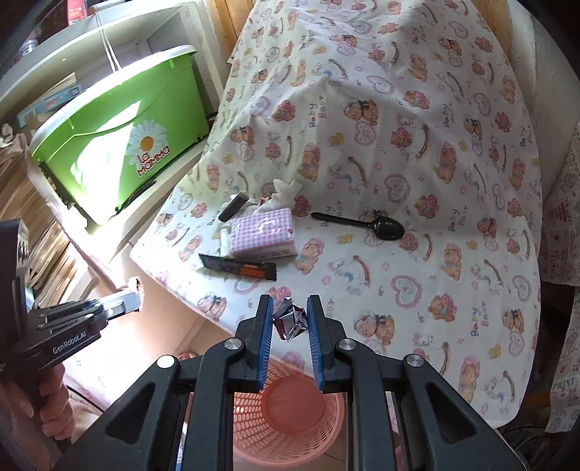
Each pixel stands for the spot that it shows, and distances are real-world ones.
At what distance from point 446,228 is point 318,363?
24.9 cm

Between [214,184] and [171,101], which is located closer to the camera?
[214,184]

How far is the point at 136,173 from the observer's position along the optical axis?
0.40 meters

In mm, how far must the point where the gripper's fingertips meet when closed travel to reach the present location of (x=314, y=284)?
97

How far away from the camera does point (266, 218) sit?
0.836 ft

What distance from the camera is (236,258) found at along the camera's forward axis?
9.64 inches

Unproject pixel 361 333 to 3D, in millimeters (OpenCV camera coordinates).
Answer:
(64, 80, 181)

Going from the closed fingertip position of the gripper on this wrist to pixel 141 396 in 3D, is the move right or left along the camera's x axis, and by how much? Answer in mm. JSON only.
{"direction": "left", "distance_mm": 46}

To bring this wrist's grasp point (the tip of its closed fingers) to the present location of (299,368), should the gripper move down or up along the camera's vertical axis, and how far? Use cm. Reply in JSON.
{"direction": "down", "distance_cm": 7.2}

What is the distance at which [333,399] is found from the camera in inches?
13.60

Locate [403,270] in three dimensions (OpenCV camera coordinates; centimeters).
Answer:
(11.9, 2.8, 21.1)

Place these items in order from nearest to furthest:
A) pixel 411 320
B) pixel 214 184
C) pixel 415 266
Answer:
pixel 411 320
pixel 415 266
pixel 214 184

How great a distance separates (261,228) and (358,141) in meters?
0.15

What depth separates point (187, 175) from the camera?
0.36m

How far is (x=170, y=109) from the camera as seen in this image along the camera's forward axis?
0.40 m

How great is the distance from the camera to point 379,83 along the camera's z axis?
0.19 metres

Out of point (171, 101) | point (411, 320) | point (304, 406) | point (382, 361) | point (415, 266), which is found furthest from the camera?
point (304, 406)

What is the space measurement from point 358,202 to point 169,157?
0.46 metres

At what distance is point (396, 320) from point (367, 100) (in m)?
0.23

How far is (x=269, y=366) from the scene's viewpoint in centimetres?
44.2

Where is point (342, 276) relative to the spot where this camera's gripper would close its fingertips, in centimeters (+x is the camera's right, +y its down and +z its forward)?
(5.3, -0.3, 9.3)

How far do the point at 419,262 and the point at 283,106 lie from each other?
244mm

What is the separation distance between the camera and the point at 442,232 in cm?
22.7

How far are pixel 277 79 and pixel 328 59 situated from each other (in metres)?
0.09

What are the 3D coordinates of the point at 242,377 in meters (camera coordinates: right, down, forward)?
(-0.015, 0.043, 0.062)

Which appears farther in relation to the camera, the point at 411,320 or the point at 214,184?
the point at 214,184

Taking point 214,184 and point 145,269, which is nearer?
point 145,269
